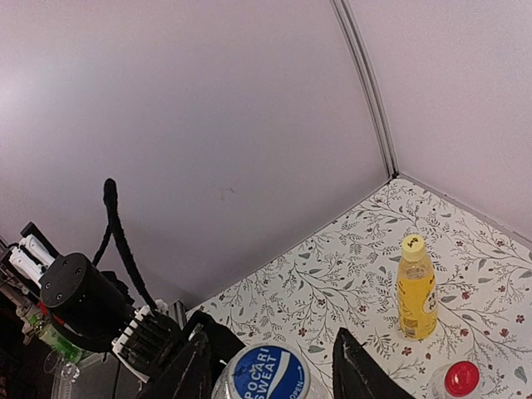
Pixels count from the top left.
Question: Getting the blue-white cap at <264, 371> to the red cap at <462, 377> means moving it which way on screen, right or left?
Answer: Right.

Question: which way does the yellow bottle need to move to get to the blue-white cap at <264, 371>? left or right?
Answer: Left.

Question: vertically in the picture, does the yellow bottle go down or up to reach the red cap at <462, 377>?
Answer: Down.

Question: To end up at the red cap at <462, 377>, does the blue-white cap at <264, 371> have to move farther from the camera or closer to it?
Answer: Farther.

